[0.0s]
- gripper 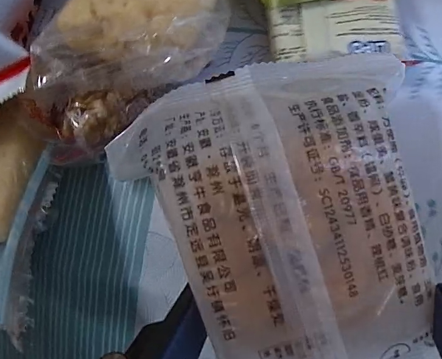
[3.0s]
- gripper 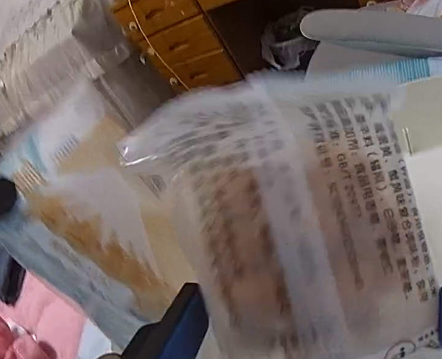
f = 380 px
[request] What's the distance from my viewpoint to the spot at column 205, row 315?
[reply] 0.103 meters
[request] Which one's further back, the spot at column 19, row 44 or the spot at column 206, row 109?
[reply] The spot at column 19, row 44
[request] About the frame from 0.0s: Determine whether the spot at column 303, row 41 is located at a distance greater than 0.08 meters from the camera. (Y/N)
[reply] Y
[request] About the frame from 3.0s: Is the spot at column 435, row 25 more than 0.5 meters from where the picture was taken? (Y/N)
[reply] N
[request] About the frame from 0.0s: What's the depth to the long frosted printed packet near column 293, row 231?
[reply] 0.096 meters
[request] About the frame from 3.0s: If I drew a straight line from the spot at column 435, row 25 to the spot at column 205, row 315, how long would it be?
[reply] 0.439 meters
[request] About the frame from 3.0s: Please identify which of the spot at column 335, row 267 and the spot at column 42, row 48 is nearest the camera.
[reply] The spot at column 335, row 267
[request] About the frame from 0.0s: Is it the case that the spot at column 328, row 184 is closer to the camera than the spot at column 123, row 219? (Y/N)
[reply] Y
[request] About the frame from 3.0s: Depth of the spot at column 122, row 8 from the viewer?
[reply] 1.221 meters
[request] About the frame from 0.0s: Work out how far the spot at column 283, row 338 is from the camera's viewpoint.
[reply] 0.093 meters
